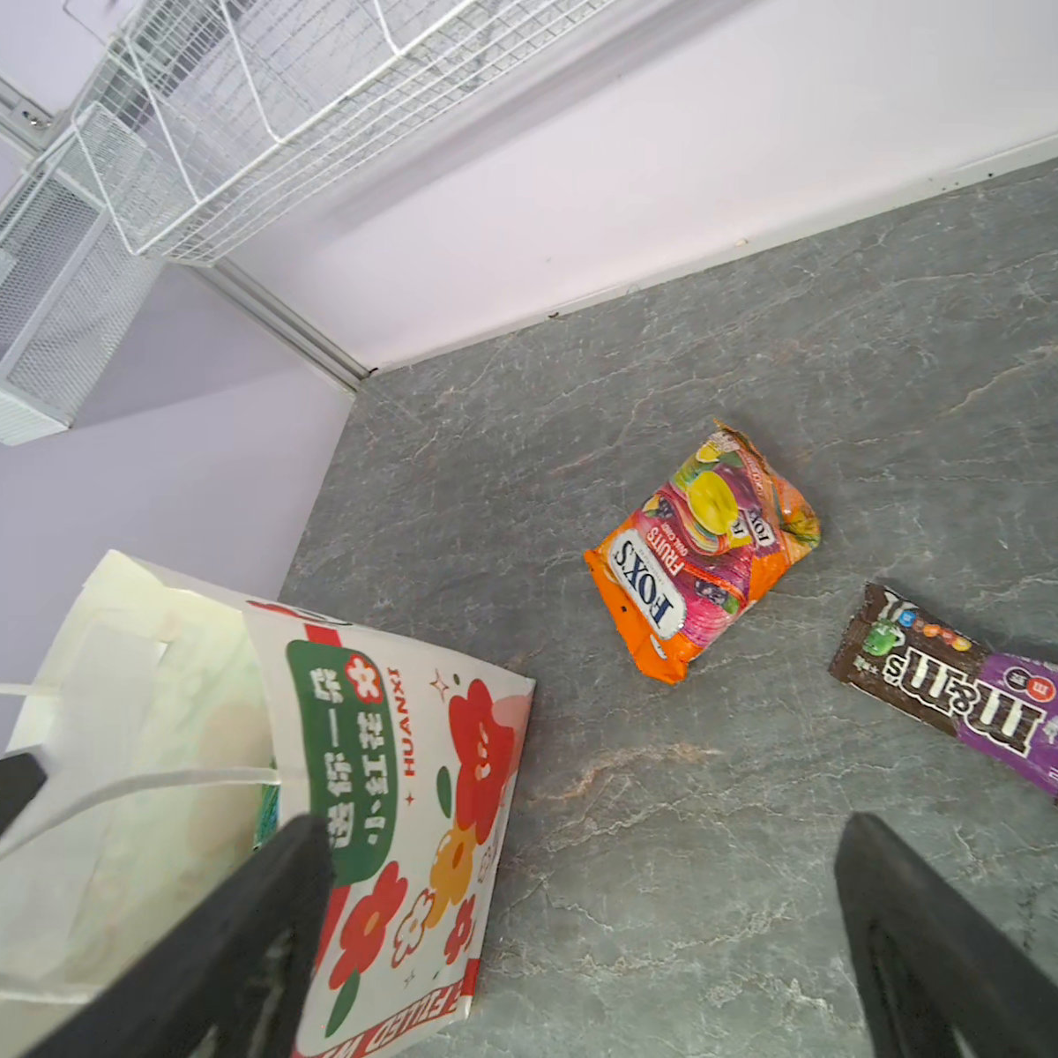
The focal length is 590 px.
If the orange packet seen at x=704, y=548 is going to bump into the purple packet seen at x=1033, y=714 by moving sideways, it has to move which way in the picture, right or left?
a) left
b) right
b) right
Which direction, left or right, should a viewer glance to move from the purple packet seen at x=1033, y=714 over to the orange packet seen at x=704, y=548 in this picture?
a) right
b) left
b) left
